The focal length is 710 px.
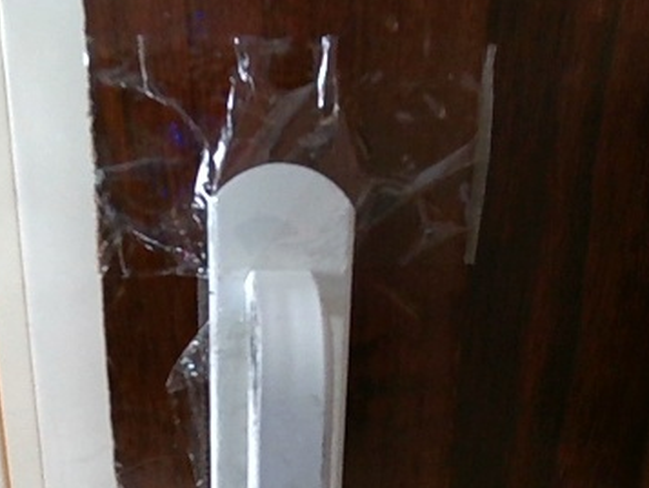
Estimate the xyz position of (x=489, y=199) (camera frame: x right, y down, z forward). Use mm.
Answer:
(56, -15, 242)

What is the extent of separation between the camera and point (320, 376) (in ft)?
0.41

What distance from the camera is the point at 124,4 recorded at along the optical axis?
0.15 m

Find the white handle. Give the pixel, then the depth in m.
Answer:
(280,430), 0.125 m

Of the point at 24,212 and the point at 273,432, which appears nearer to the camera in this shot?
the point at 273,432

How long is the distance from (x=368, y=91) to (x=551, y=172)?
4.29 inches

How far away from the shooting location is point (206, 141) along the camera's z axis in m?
0.15

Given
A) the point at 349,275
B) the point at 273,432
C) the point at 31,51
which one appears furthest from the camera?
the point at 31,51

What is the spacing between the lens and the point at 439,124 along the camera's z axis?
15.9 centimetres

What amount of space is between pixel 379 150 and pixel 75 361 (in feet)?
0.49

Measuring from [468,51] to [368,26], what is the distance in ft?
0.07

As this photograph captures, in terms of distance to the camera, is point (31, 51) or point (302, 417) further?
point (31, 51)

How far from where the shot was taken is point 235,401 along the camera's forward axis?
0.488 feet

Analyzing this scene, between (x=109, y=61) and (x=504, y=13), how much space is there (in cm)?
13.4

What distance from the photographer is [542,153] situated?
0.24 meters

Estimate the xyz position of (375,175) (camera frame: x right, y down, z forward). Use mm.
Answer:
(11, -15, 159)

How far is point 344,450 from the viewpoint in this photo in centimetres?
16.4

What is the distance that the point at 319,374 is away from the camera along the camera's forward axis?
0.414ft
